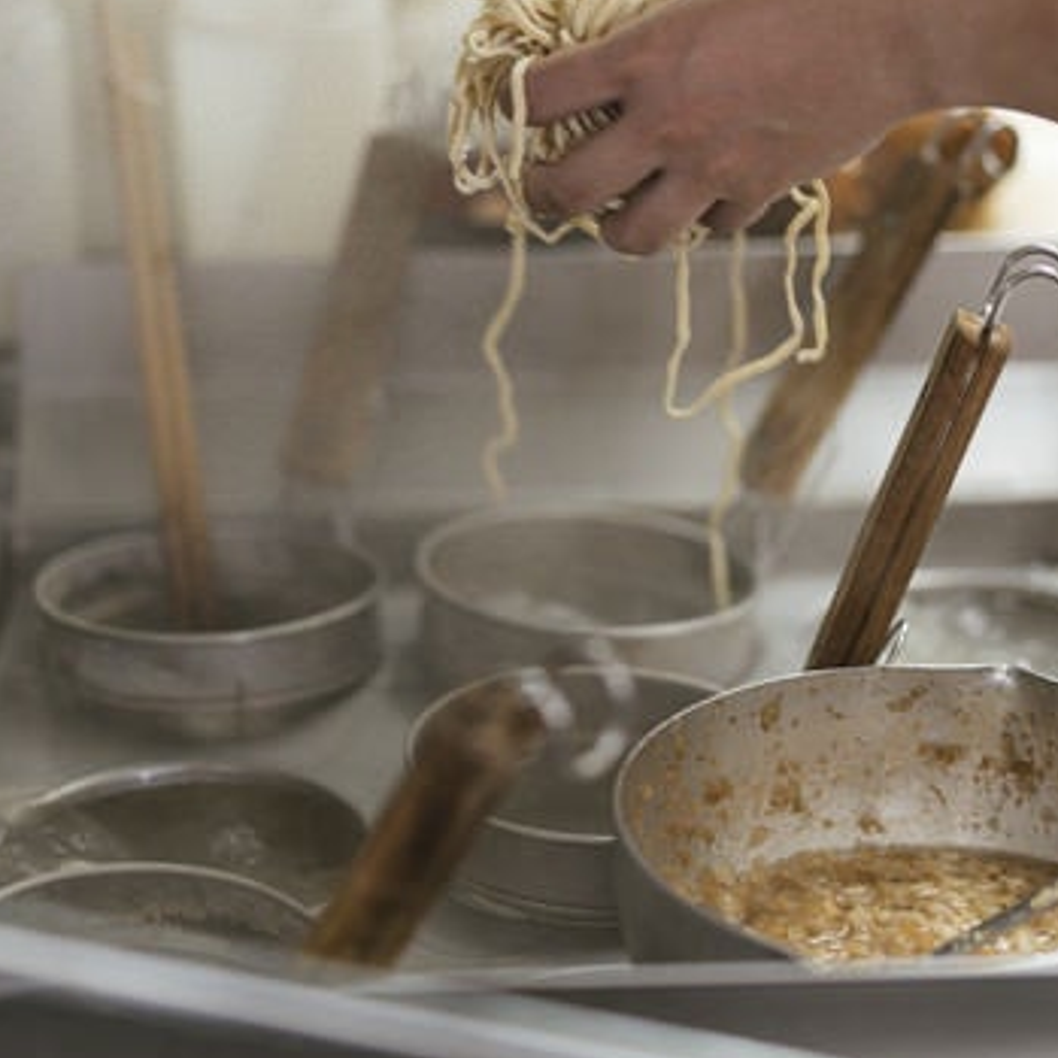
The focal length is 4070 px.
camera to the round metal bowl near (140,914) distance pls
(in meters) About 1.33 m
Which is closer to where the photo was taken from, the wooden stirring stick near (159,322) or the surface at (695,98)? The surface at (695,98)
From the camera's point of view, which is nearer: the surface at (1032,525) or the surface at (901,729)? The surface at (901,729)
distance camera the surface at (347,295)
(in meters) About 1.66 m
How far off is the round metal bowl near (140,914) from the wooden stirring stick near (159,322) in meters? About 0.29 m
Can you tell if the metal container near (917,795) is more than 0.7 m away from the camera? Yep
In the actual world, the surface at (695,98) is how far from the metal container near (917,795) in meters? About 0.26 m
